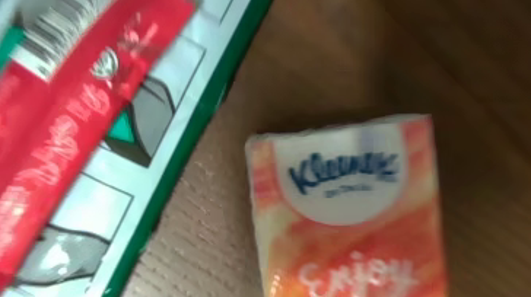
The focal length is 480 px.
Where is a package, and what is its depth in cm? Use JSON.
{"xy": [342, 179], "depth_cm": 12.6}
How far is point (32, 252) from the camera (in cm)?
13.2
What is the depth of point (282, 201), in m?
0.124
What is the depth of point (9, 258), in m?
0.129
